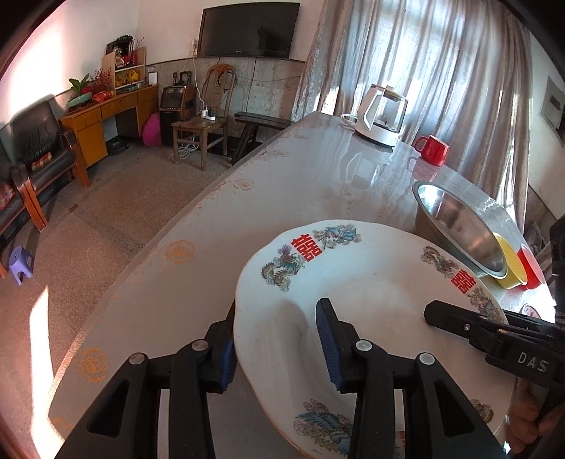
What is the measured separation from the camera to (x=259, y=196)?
240 mm

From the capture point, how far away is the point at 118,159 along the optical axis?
1.75 meters

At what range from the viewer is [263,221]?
0.21 m

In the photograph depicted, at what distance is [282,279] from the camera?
13.2cm

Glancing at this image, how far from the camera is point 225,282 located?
0.522 ft

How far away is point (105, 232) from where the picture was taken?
1112 mm

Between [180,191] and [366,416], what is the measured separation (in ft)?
5.69

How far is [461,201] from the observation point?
0.24m

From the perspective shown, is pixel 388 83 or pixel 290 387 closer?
pixel 290 387

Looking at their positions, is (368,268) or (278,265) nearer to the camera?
(278,265)

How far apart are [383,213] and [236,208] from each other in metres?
0.19

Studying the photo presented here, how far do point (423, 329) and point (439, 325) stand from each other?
0.57 inches

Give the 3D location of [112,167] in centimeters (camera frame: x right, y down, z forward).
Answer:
(-174.9, -81.7, 163.2)

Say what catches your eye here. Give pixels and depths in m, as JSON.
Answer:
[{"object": "decorated plate", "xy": [371, 307], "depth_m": 0.145}, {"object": "table", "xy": [318, 184], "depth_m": 0.283}]

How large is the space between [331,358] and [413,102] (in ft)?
6.22

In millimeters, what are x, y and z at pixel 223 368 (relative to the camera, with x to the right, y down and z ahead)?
(-21, 44, 68)

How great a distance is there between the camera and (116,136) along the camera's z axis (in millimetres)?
1889

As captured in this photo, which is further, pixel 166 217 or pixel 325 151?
pixel 166 217
